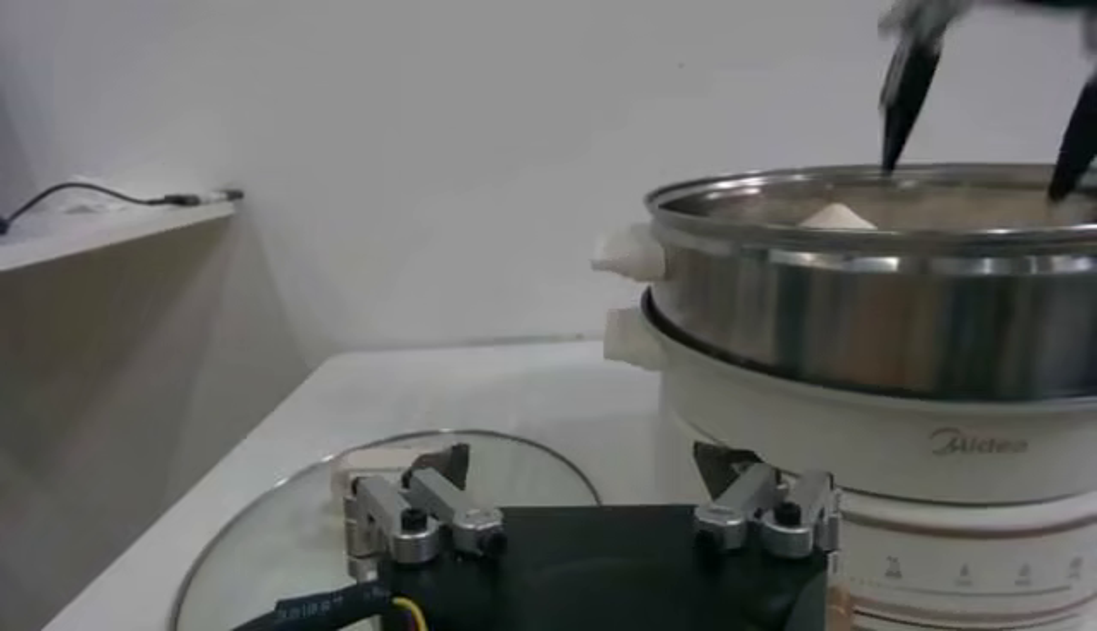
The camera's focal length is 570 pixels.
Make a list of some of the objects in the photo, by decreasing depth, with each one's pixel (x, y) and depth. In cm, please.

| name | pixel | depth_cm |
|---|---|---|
| white food piece | [833, 216] | 41.2 |
| glass lid | [290, 540] | 40.3 |
| white electric cooker | [923, 338] | 23.5 |

